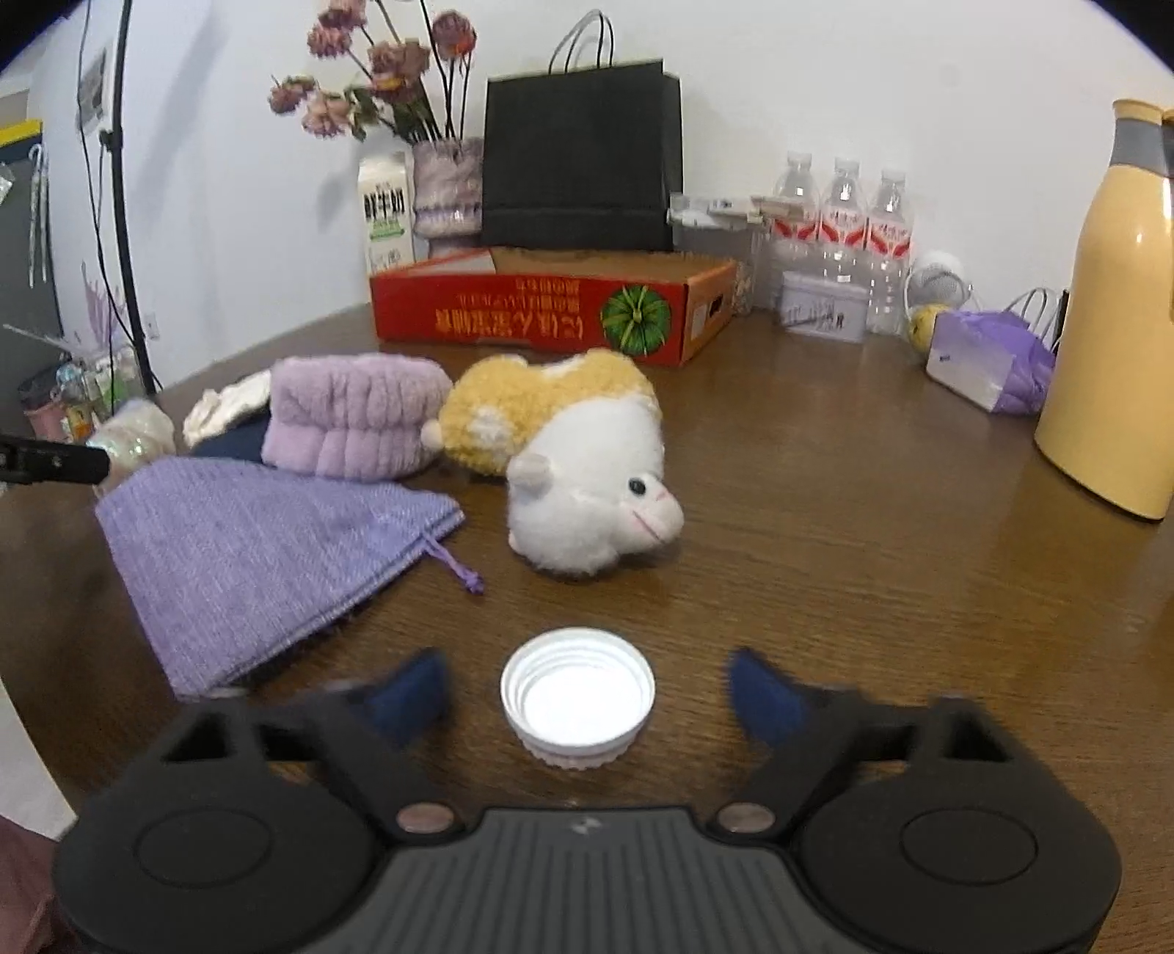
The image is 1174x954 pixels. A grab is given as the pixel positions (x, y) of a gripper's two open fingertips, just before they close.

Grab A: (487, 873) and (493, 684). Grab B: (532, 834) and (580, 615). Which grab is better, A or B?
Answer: B

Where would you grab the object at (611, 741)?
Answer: [[470, 712], [685, 707]]

